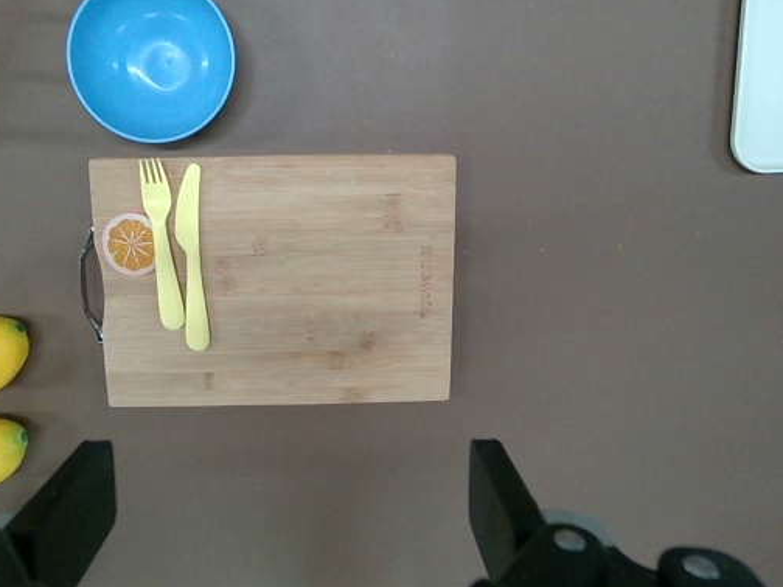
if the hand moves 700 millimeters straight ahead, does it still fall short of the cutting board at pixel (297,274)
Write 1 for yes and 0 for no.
0
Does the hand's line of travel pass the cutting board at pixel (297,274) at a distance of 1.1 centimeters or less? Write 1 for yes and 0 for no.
0
